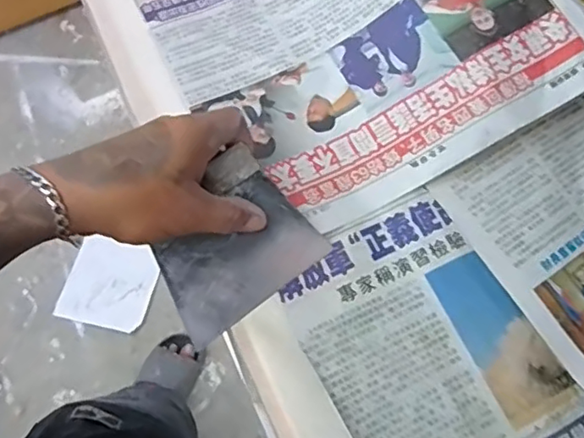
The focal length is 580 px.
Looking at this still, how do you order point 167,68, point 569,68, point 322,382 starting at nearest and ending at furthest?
1. point 322,382
2. point 569,68
3. point 167,68

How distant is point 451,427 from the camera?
0.372m

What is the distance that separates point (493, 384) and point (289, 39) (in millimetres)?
301

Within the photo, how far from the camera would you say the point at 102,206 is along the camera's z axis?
32.3 cm

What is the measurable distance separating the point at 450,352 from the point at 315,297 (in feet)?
0.312

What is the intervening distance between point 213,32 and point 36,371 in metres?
1.104

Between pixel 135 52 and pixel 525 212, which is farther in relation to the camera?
pixel 135 52

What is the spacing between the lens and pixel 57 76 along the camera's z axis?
63.34 inches

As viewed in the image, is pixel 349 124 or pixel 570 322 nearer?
pixel 570 322

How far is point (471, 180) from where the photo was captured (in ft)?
1.400

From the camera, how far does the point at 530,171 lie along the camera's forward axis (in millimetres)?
431

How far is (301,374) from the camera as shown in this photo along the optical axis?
0.373 meters

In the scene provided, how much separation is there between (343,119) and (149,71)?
16.1 cm

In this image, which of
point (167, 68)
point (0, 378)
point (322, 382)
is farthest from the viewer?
point (0, 378)

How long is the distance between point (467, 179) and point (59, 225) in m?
0.281

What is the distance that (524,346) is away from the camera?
38.5cm

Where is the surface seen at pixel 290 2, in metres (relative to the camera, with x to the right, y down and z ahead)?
(-0.001, -0.187, 0.483)

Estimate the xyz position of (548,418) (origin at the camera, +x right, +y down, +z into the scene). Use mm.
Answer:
(158, 122, 369)

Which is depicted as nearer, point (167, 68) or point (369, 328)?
point (369, 328)

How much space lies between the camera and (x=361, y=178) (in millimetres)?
429

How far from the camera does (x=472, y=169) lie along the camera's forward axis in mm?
429

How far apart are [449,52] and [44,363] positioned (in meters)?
1.215

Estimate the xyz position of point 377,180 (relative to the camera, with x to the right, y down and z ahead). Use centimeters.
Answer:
(6.3, -3.0, 42.7)
